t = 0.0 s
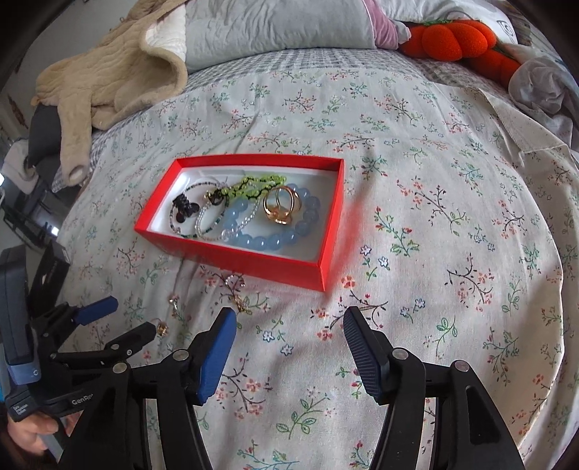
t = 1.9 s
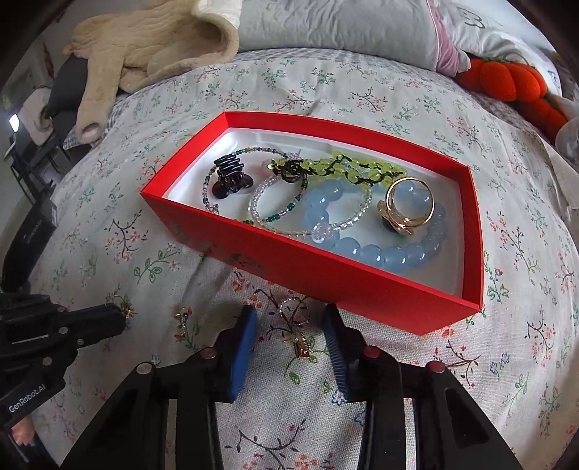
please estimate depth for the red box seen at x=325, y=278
9.3 cm
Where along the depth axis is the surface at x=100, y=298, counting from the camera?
14.0 cm
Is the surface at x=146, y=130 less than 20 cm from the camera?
no
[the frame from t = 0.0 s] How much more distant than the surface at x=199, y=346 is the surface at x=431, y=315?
6.5 cm
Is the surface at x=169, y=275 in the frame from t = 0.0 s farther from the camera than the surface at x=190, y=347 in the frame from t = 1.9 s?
yes
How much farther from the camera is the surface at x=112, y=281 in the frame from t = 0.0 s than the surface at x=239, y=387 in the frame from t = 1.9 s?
15.6 cm
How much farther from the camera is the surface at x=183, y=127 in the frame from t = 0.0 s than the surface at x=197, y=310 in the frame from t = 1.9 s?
23.8 cm
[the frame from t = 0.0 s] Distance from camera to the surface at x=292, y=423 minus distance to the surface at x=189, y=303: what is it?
-6.4 cm
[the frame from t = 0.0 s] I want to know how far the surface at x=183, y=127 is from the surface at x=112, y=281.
33.1 cm
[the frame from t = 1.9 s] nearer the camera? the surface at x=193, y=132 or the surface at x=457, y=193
the surface at x=457, y=193
